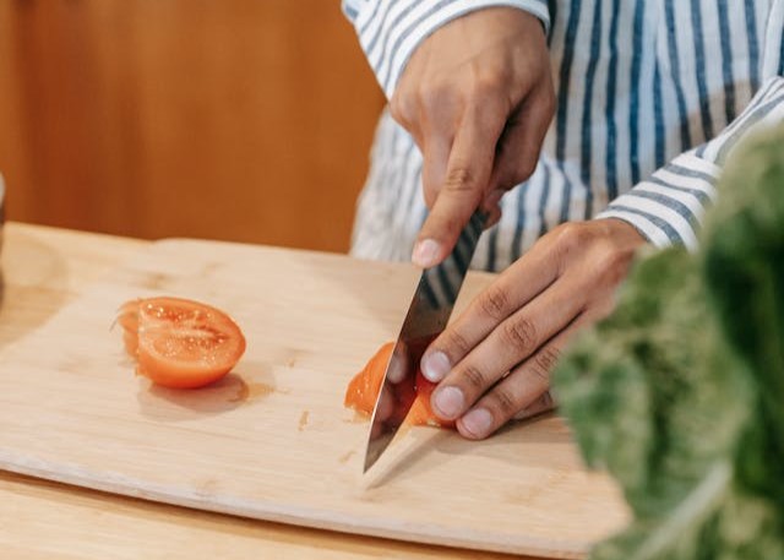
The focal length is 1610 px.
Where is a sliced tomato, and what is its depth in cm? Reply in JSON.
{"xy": [180, 341], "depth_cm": 89.0}
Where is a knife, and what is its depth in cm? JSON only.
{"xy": [419, 338], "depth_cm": 88.2}
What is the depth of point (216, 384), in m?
0.891
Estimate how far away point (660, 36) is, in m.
1.036
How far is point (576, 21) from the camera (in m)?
1.050
